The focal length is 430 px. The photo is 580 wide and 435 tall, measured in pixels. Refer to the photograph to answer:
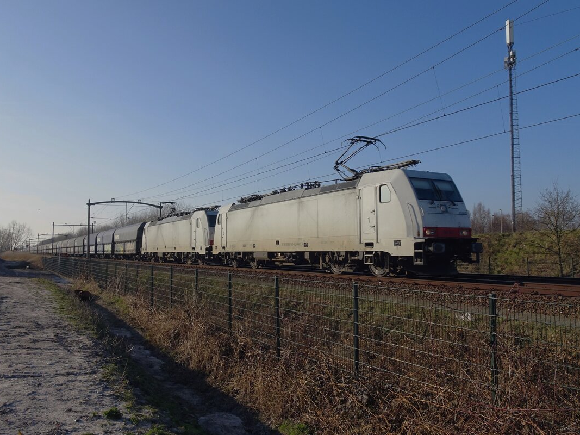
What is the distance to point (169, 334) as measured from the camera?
943 centimetres

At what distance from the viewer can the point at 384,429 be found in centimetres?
444

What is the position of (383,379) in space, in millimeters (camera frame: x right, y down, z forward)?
(1112, 1923, 5124)

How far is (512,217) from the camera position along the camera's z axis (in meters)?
27.2

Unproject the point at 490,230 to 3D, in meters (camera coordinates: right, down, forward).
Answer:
(36.54, 2.35, 78.04)

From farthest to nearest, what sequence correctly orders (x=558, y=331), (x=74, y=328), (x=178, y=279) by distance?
(x=178, y=279) > (x=74, y=328) > (x=558, y=331)

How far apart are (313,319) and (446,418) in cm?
337

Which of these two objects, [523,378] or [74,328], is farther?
[74,328]

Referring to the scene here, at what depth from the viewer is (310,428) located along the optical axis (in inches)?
206

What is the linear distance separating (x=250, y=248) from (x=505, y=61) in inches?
697

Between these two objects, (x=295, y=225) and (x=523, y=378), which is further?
(x=295, y=225)

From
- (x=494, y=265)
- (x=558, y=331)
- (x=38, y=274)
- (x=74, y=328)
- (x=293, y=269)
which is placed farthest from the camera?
(x=38, y=274)

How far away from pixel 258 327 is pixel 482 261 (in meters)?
21.3

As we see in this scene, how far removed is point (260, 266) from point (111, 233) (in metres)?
31.6

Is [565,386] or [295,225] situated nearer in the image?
[565,386]

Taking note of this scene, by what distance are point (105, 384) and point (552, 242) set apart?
22214mm

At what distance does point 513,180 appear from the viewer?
90.9ft

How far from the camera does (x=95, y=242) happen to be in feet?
168

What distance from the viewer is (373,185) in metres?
13.3

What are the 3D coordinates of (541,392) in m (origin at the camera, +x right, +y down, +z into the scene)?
(2.24, 1.56, 3.80)

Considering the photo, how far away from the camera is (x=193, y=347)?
819 cm

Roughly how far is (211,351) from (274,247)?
10688 mm

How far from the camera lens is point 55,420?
4.47 meters
